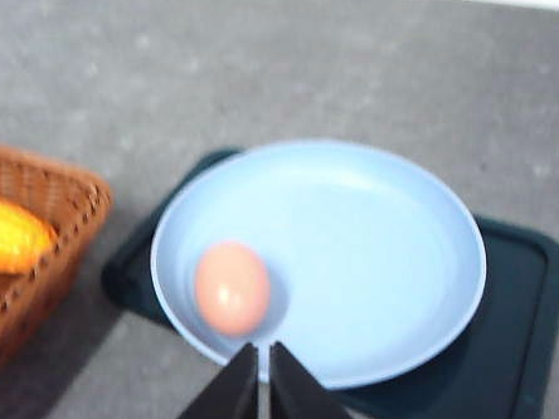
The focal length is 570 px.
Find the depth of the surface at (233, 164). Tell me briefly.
Relative to the camera, the surface at (233, 164) sits at a depth of 40.7 centimeters.
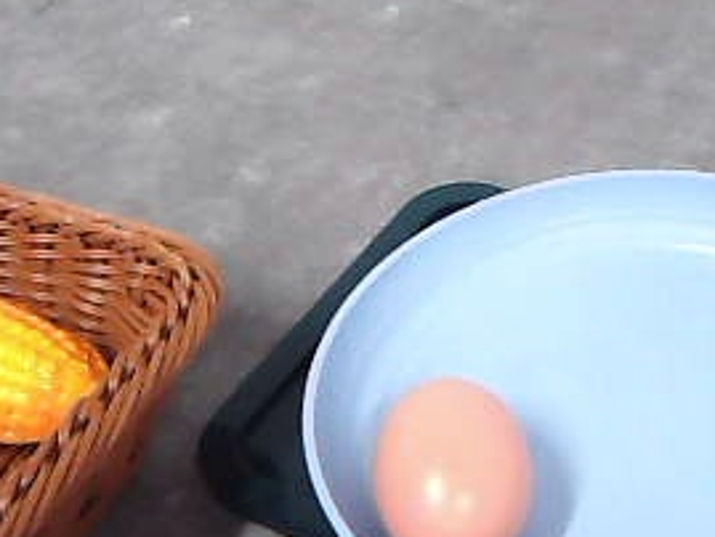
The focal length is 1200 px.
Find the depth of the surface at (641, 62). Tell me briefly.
Relative to the camera, the surface at (641, 62) sits at a depth of 52.1 centimeters.
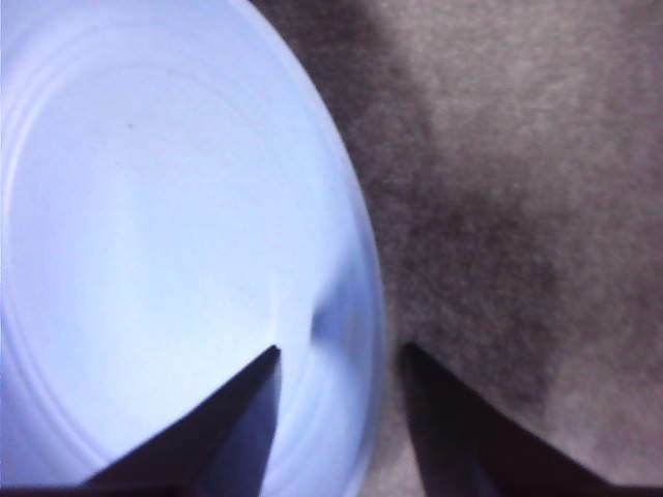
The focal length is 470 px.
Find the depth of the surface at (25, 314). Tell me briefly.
Relative to the camera, the surface at (25, 314) sits at a depth of 18.3 centimeters.
